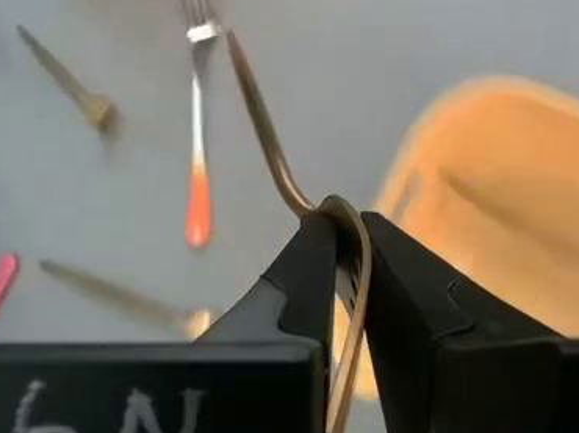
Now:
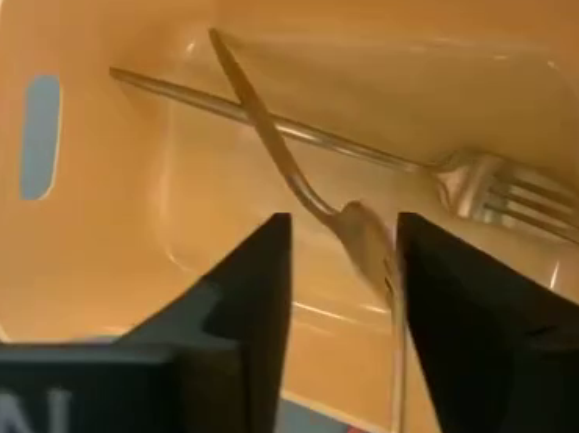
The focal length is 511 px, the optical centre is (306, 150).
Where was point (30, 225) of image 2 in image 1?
hidden
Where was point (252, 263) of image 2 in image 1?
on the gripper
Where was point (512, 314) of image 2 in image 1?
on the gripper
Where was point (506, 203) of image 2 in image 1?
out of view
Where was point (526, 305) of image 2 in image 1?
on the gripper
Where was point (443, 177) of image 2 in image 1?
out of view
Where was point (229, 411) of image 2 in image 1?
on the gripper
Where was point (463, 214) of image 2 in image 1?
out of view
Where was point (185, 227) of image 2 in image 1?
hidden
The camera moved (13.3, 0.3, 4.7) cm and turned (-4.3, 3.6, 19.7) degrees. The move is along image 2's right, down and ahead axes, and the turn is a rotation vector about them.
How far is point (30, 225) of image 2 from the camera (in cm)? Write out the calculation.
Same point in image 1: hidden, so can't triangulate
Depth ≈ 18.4 cm
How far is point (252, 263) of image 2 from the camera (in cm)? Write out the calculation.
Same point in image 1: it moves with the camera, so can't triangulate
Depth ≈ 7.9 cm
